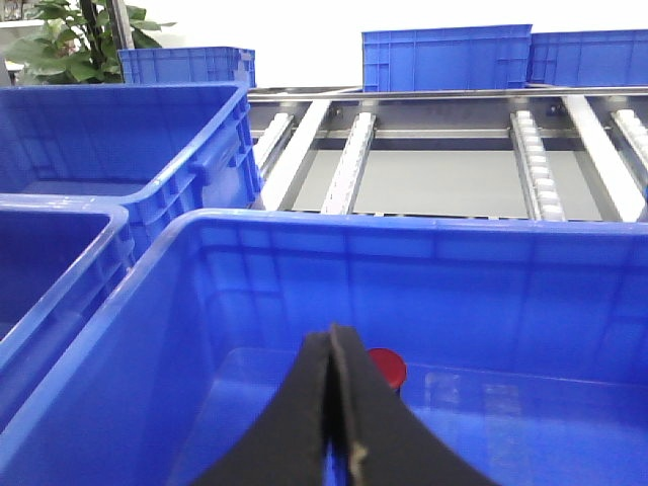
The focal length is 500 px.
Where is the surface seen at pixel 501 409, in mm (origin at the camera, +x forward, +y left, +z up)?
(425, -153, -151)

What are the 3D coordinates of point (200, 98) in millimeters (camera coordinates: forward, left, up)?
(720, 173, 191)

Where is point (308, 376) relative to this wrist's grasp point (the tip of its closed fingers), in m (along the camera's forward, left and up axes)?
(-0.026, 0.005, 0.006)

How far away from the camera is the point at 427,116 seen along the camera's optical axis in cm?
103.5

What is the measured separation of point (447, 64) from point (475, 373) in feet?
3.579

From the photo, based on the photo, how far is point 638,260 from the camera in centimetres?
36.0

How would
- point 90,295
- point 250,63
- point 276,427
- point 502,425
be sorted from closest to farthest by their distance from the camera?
point 276,427 → point 90,295 → point 502,425 → point 250,63

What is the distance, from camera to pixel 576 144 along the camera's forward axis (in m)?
0.860

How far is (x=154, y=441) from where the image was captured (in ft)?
1.233

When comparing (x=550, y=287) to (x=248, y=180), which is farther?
(x=248, y=180)

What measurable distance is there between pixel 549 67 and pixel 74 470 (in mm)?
1738

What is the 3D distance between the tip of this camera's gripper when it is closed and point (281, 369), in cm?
37.8

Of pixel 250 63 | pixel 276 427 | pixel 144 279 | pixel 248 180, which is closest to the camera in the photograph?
pixel 276 427

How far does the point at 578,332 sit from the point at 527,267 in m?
0.080

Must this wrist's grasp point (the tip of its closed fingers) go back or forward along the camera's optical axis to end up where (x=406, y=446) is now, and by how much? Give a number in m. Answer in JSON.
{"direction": "back", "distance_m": 0.047}

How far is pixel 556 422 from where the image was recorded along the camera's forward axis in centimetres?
41.1

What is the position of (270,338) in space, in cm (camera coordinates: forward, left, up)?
(48.7, 4.9, -10.5)

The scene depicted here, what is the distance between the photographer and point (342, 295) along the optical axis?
0.435 metres

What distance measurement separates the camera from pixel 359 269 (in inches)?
16.30

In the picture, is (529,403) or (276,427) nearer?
(276,427)

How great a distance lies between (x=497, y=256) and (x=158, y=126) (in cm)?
56.6

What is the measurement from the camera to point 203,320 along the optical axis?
1.475 ft

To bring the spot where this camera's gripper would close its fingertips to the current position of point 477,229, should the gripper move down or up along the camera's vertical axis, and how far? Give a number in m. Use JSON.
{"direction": "up", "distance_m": 0.033}

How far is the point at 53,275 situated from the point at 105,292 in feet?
0.440

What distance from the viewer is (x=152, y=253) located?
38.0cm

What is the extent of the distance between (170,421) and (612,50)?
171.9cm

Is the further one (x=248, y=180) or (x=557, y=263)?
(x=248, y=180)
